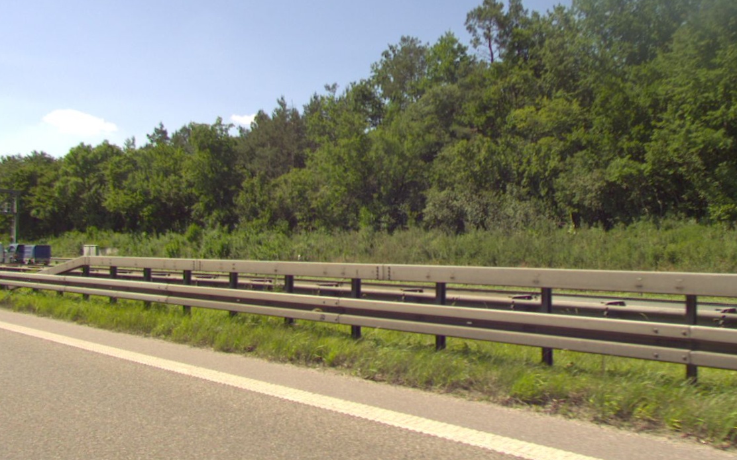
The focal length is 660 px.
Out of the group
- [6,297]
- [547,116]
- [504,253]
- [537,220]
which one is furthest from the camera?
[547,116]

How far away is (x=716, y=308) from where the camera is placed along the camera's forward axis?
770cm

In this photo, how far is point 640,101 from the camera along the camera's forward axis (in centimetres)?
3446

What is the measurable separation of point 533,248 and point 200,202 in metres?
37.7

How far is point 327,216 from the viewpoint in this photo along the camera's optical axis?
1913 inches

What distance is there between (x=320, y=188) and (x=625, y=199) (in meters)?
23.0

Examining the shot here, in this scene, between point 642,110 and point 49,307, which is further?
point 642,110

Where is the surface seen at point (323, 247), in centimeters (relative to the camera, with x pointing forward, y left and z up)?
(4335, 294, -109)

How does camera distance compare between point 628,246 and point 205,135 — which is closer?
point 628,246

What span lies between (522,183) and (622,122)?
660cm

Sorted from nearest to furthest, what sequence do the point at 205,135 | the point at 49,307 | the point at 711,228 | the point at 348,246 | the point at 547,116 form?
the point at 49,307 → the point at 711,228 → the point at 547,116 → the point at 348,246 → the point at 205,135

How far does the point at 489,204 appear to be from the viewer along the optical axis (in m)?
39.5

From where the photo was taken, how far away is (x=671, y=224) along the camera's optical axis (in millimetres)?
30577

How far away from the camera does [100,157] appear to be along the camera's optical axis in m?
75.0

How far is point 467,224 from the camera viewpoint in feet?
135

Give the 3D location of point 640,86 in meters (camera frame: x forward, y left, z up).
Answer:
(34.76, -14.36, 7.39)

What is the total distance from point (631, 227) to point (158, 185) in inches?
1737

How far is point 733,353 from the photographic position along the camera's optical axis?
4882 millimetres

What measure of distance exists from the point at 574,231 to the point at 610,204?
2259mm

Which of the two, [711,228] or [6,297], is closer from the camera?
[6,297]

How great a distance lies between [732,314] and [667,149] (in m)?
26.0

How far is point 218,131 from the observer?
5919cm

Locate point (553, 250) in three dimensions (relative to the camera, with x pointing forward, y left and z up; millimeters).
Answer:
(32181, -9004, -960)
